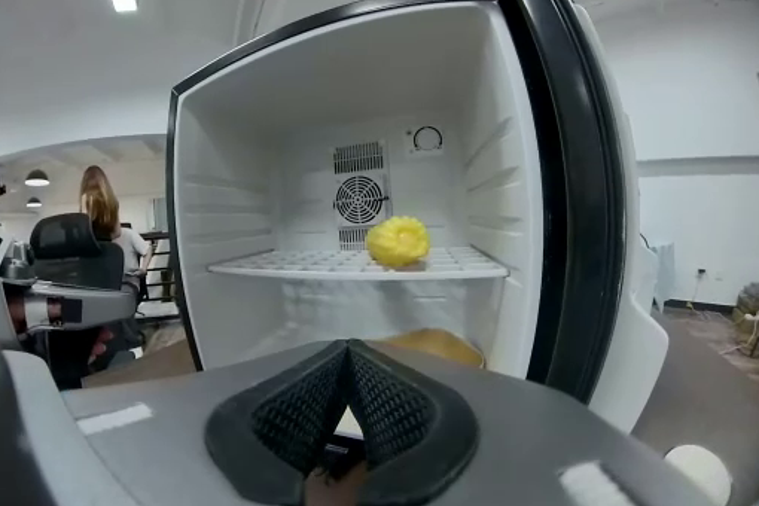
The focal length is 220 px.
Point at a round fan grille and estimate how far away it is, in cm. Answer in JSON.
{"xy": [360, 198], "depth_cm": 38.9}
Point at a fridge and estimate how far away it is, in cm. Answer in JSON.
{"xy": [460, 109], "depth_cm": 29.8}
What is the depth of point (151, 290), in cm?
209.6
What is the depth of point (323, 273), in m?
0.228
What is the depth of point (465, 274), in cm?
18.8
